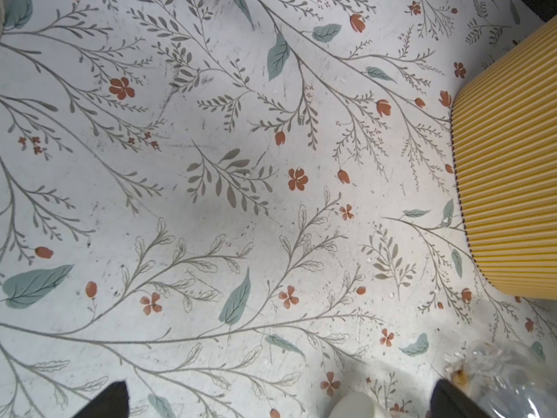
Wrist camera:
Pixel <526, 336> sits 271 millimetres from the camera.
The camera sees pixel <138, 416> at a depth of 165 millimetres.
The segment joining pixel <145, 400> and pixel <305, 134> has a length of 194 millimetres.
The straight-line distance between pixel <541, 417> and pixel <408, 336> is 86 millimetres.
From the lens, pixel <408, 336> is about 231 millimetres away.
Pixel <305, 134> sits 237 millimetres from the camera.
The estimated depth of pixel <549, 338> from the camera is 280 millimetres.
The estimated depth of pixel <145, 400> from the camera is 168 millimetres.
